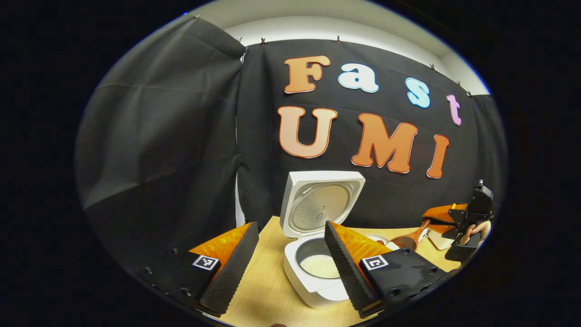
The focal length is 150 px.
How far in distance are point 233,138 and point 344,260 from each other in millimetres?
925

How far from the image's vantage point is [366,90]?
624mm

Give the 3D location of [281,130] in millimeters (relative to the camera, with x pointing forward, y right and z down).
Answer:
(817, -51, -227)

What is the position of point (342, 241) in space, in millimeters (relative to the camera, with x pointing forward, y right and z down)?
(100, 43, 72)

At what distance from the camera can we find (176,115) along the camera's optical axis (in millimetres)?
450

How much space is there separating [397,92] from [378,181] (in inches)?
23.92

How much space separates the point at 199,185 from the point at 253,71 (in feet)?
2.903

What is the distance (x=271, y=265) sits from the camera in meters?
0.410

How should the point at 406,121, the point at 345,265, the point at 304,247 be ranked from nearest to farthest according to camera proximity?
the point at 345,265
the point at 304,247
the point at 406,121

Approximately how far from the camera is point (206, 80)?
1.817 ft

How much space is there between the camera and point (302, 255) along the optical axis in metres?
0.364

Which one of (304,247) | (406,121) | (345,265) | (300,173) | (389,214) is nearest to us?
(345,265)

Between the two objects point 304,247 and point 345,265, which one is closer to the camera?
point 345,265

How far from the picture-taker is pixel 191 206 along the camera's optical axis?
58.3 centimetres

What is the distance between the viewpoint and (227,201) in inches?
33.69

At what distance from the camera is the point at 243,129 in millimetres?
866

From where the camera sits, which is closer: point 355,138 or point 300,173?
point 300,173

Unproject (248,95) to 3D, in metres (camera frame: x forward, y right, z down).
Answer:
(0.813, -0.268, -0.510)

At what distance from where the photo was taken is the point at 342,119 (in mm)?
692

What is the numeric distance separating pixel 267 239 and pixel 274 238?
0.032m

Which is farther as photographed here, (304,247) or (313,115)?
(313,115)

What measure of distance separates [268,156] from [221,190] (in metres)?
0.387

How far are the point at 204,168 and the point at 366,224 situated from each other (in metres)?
1.005
